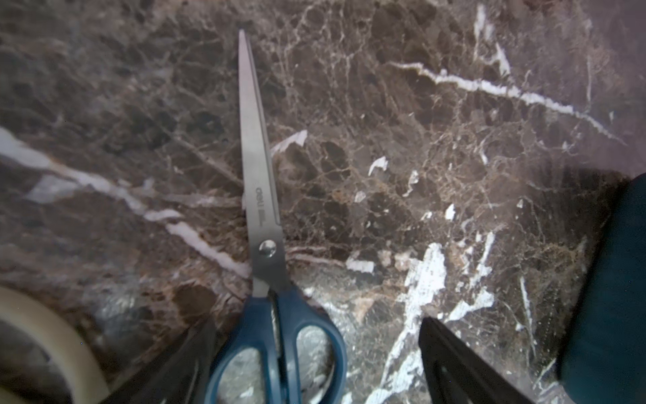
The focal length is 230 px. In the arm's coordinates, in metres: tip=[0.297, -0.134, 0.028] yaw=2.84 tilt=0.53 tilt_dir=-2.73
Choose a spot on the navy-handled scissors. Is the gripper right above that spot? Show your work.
Navy-handled scissors: at (252, 334)
Going straight down, the gripper lands at: (307, 316)
Offset right in the picture ≈ -0.024 m
Offset up in the picture ≈ -0.002 m
Picture right, in the arm's axes = (cos(yaw), sin(yaw)) = (cos(2.84), sin(2.84)) = (-0.955, 0.297)
Picture up, in the arm's axes = (-sin(yaw), cos(yaw)) = (-0.297, -0.955)
Move = offset right × picture right + offset up × picture up = -0.024 × (-0.955, 0.297) + (-0.002) × (-0.297, -0.955) = (0.024, -0.005) m
Goal = tip + move = (0.297, -0.134) + (0.024, -0.005) = (0.321, -0.139) m
Distance to move = √(0.024² + (-0.005)²) = 0.025 m
Lined up (within 0.02 m)? 0.025 ≥ 0.02, so no
